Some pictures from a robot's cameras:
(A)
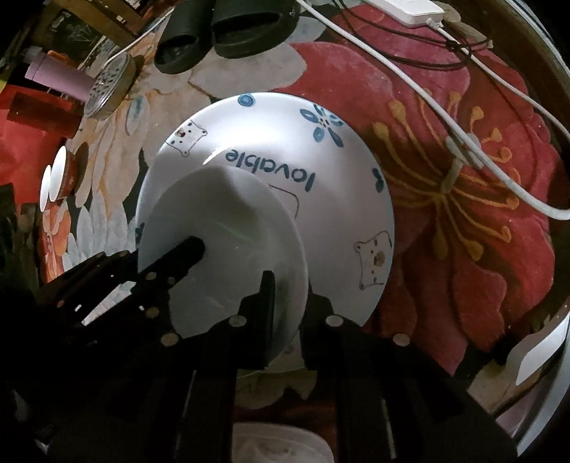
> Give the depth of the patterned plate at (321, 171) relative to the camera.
13.7 centimeters.
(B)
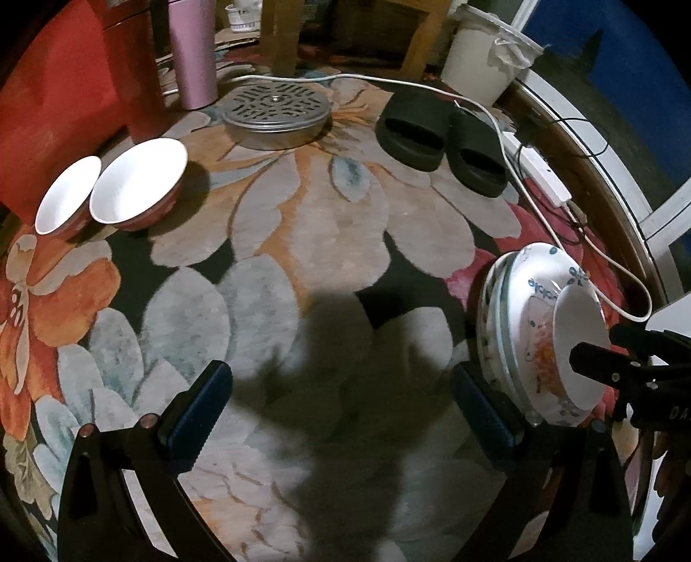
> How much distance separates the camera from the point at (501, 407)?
7.2 centimeters.
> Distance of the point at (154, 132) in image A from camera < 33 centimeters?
Yes.
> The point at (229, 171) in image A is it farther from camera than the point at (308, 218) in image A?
No.
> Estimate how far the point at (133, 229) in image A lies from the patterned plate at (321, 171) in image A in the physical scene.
22.7 centimeters.
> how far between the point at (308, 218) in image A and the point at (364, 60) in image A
17.9 centimeters.
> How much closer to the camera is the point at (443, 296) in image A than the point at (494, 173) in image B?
16.8 centimeters.
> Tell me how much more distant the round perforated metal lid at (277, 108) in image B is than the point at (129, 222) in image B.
9.2 centimeters.
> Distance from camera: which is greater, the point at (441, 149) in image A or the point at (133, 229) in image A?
The point at (133, 229) in image A.
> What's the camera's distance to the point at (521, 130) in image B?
36.4 centimeters.
